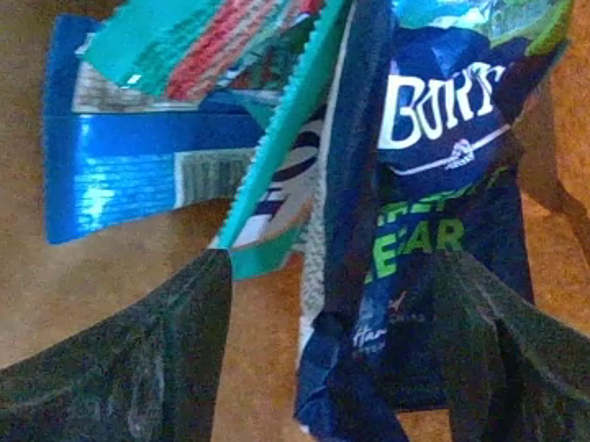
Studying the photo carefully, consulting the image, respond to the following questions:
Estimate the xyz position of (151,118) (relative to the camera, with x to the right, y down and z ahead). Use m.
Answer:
(-0.042, -0.031, 0.196)

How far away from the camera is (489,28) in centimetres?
15.6

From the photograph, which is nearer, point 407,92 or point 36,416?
point 36,416

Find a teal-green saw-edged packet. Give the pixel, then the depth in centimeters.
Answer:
(226, 10), 14.8 centimeters

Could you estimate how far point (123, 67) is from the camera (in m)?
0.15

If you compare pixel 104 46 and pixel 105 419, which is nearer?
pixel 105 419

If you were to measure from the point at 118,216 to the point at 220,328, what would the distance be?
0.241ft

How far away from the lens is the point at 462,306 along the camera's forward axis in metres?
0.10

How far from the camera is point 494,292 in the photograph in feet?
0.35

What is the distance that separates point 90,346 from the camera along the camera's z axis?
92 mm

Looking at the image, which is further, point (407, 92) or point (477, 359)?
point (407, 92)

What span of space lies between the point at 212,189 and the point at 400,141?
80 mm

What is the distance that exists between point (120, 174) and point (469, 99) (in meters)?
0.10

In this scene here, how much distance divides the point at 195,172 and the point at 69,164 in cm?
4.0

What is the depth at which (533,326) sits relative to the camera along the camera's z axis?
3.63 inches

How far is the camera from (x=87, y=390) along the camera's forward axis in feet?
0.24

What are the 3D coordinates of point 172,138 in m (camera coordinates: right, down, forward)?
(-0.037, -0.026, 0.202)

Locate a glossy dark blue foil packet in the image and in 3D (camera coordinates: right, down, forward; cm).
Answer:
(443, 141), at (3.9, -2.1, 16.6)

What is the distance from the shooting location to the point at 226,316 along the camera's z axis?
0.465 feet
